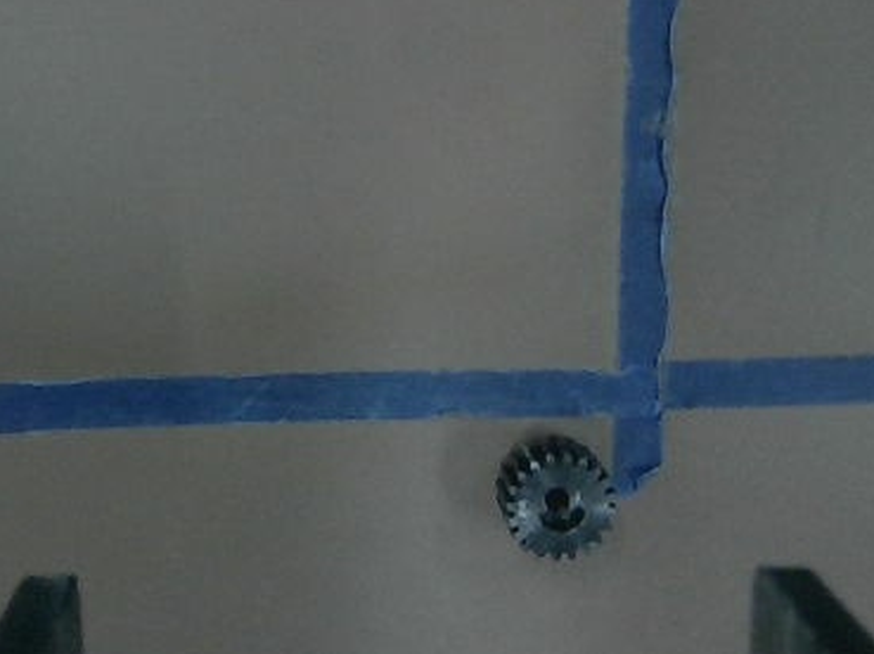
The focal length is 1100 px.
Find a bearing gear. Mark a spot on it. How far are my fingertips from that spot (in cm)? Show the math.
Where the fingertips would meet: at (408, 595), depth ≈ 16.0 cm
Bearing gear: at (557, 498), depth ≈ 21.6 cm
Ahead = object depth - fingertip depth = 21.6 - 16.0 = 5.6 cm
Right of the fingertips ≈ 3.4 cm
Down from the fingertips ≈ 0.1 cm
Straight-line distance = √(ahead² + right² + down²) = √(5.6² + 3.4² + 0.1²) = 6.6 cm
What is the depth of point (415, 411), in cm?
21.7
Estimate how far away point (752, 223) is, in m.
0.21
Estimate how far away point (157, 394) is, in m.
0.21
